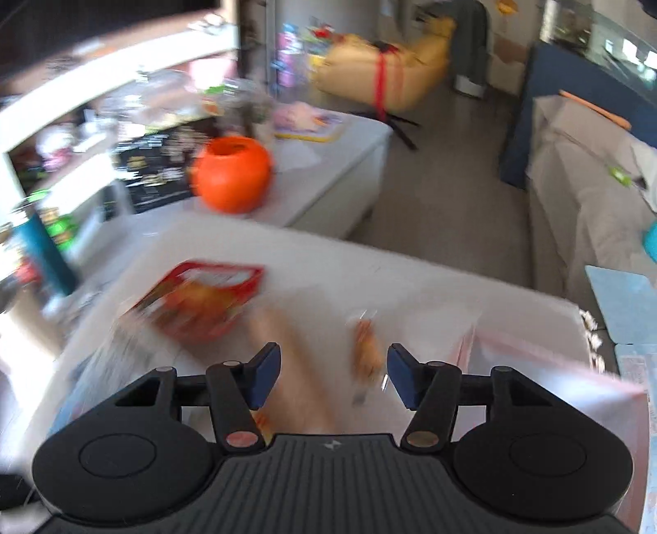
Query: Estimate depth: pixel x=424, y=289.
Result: About 28.5 cm from the camera.
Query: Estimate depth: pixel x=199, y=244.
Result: About 32.0 cm from the camera.
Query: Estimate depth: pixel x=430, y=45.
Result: About 120.2 cm from the camera.
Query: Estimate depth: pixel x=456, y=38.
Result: About 107.1 cm from the camera.
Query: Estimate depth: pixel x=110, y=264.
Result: About 45.0 cm from the camera.
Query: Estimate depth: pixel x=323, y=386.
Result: About 22.0 cm from the camera.
